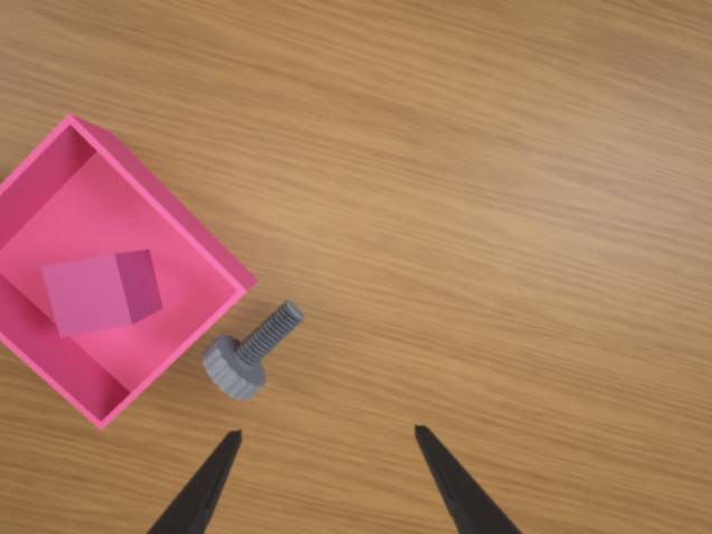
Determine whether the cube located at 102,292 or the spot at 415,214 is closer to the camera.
cube located at 102,292

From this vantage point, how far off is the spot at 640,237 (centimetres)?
24.0

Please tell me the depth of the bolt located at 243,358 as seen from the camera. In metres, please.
0.196

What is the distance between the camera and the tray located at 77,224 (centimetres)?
20.0

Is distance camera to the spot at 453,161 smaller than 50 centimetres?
yes

